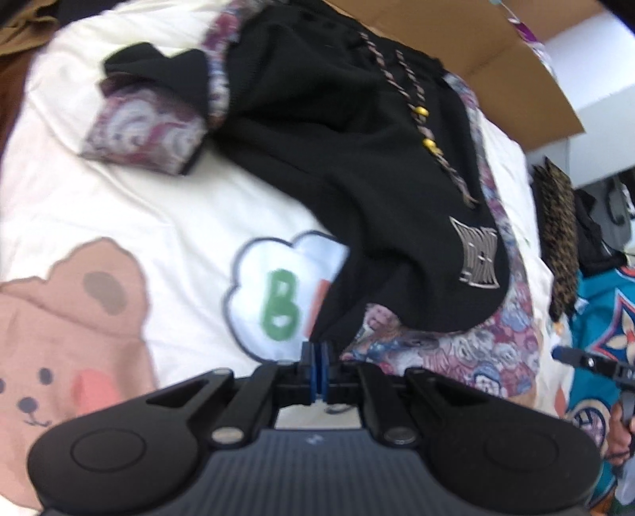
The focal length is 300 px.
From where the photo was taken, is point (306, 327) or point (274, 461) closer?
point (274, 461)

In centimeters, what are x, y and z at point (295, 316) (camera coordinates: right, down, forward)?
(-1.8, 3.2, 22.9)

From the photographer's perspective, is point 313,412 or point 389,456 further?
point 313,412

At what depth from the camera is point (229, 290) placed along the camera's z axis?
209 millimetres

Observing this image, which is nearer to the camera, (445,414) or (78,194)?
(445,414)

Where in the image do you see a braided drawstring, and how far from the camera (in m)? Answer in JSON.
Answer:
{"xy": [418, 89], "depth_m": 0.351}

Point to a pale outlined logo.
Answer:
[478,254]

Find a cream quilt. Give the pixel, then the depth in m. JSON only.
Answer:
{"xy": [131, 199], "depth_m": 0.186}

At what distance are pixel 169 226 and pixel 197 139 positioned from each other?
68mm

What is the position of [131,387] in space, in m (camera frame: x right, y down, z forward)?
(-0.129, 0.077, 0.161)

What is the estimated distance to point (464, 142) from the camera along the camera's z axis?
36.9cm

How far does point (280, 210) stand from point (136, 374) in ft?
0.574

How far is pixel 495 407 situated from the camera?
0.205 feet

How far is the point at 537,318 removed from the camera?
0.405 metres

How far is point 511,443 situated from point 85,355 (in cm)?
22.8

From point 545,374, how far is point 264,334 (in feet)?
1.851

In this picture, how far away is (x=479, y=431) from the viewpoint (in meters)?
0.054

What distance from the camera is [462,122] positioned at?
368 mm

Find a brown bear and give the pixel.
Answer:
(68, 318)

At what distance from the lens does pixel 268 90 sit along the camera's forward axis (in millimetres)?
188

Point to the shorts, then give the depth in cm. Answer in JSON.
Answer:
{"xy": [357, 167], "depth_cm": 26.5}

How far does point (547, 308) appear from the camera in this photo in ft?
1.331
